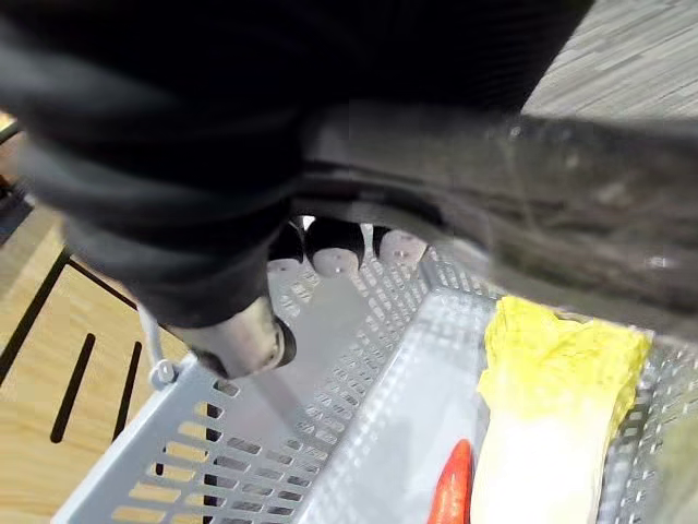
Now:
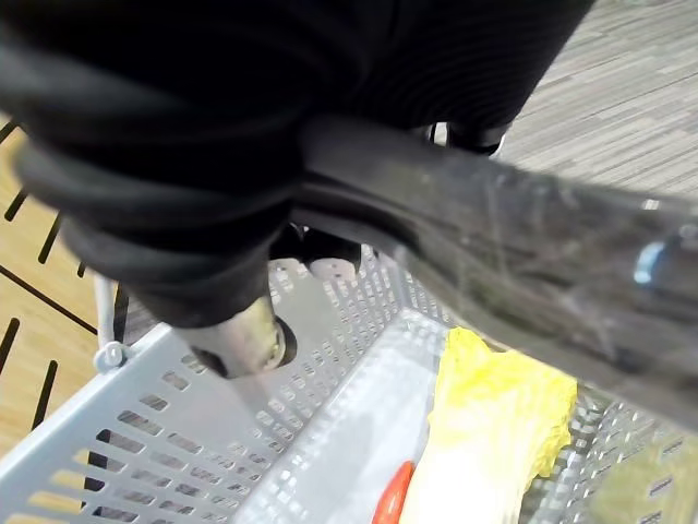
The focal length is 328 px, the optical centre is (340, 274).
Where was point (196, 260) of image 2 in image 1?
on the gripper
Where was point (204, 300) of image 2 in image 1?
on the gripper
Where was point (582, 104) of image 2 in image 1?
[654, 81]
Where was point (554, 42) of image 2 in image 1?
on the gripper
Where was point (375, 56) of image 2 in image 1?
on the gripper
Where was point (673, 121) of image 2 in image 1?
out of view
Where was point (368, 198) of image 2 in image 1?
on the gripper
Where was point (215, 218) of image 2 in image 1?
on the gripper
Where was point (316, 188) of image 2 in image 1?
on the gripper
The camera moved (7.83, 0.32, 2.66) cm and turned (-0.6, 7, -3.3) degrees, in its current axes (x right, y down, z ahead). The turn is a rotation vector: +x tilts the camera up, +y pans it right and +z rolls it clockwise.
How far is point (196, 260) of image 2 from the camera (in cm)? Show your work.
Same point in image 1: it moves with the camera, so can't triangulate
Estimated depth ≈ 6.0 cm
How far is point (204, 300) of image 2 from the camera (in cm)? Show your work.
Same point in image 1: it moves with the camera, so can't triangulate
Estimated depth ≈ 6.7 cm
